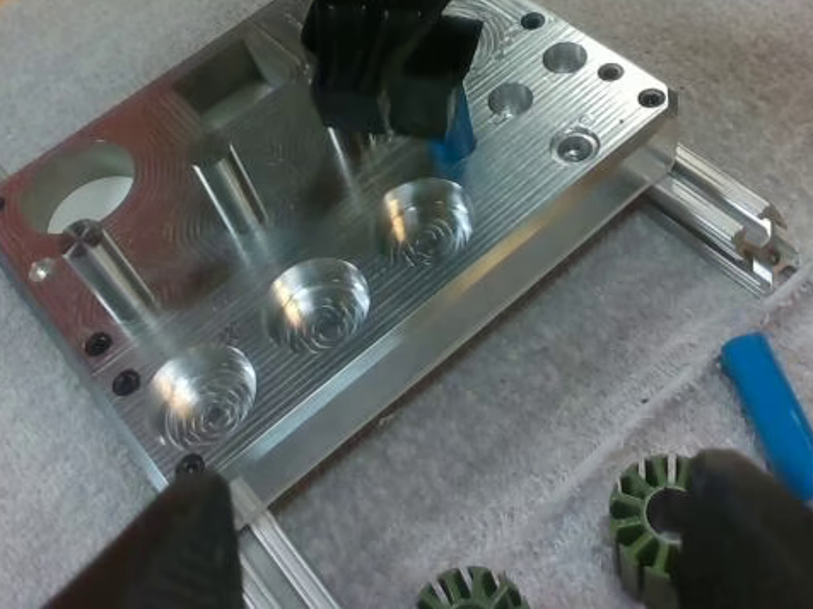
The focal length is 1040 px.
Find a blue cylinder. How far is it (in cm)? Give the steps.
Location: (791, 447)
Edge pixels: (757, 433), (801, 411)
Span in the image = √((801 - 757)² + (433 - 411)²) = 49 px
Actual span ≈ 1.7 cm
Depth = focal length · actual span / span in the image = 1040 · 1.7 / 49 = 36.1 cm
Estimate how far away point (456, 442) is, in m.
0.402
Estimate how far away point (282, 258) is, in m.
0.399
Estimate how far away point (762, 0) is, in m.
0.509
